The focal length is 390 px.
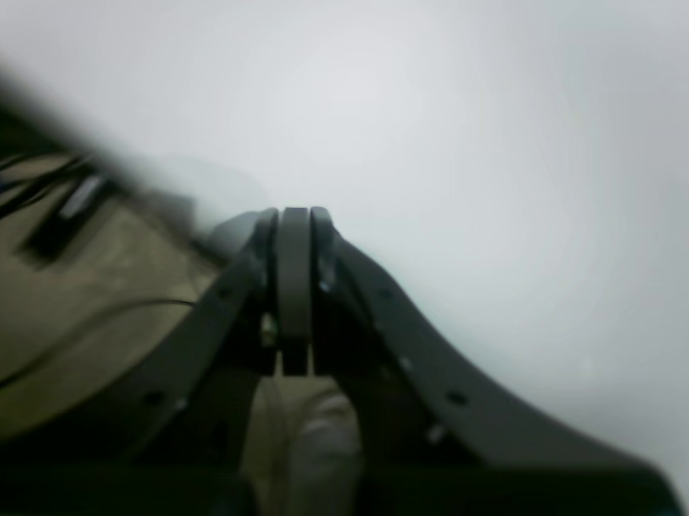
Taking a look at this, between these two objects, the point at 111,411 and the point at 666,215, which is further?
the point at 666,215

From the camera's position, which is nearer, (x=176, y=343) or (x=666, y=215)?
(x=176, y=343)

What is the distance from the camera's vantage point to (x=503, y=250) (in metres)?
0.152

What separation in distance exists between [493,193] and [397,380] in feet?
0.333

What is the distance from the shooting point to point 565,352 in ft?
0.564

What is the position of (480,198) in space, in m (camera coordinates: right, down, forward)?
(0.049, -0.022, 0.144)

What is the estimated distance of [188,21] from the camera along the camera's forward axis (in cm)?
11.1

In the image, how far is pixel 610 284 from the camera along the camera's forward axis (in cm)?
16.6

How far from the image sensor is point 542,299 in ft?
0.531

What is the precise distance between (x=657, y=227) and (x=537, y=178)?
6.1 centimetres

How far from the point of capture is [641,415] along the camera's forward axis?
0.634 feet

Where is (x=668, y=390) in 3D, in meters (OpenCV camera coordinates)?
(0.153, 0.063, 0.191)

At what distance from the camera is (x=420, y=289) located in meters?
0.150

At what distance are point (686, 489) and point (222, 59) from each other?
30.6cm

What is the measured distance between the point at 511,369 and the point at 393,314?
11.7 centimetres

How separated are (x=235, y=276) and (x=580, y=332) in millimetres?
152

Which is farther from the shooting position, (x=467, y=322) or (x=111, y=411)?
(x=467, y=322)

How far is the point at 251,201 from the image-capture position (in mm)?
128

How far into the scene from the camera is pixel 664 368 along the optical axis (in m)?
0.187

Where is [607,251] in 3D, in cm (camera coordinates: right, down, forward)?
(10.5, -0.2, 16.1)

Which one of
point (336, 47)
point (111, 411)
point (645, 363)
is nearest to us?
point (111, 411)

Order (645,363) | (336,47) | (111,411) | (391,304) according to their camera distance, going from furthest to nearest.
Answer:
1. (645,363)
2. (336,47)
3. (391,304)
4. (111,411)

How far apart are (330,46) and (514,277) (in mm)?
107
